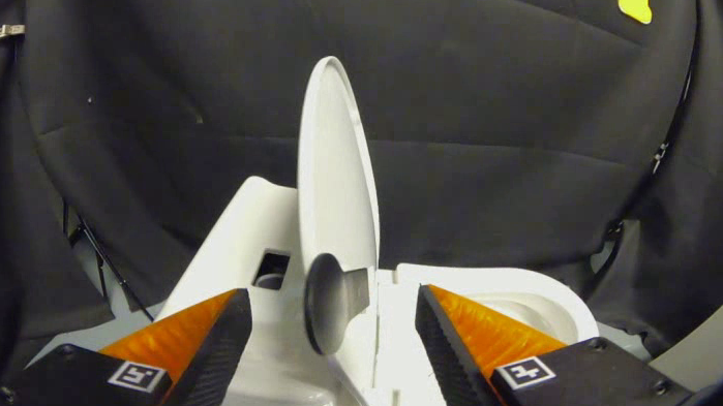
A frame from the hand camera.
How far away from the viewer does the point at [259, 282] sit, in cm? 34.5 cm
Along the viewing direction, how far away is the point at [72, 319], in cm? 81.7 cm
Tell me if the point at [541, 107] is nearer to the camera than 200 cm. yep
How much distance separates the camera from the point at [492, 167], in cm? 77.8 cm
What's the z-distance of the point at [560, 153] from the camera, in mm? 771 mm
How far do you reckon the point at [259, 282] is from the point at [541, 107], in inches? 28.2 in
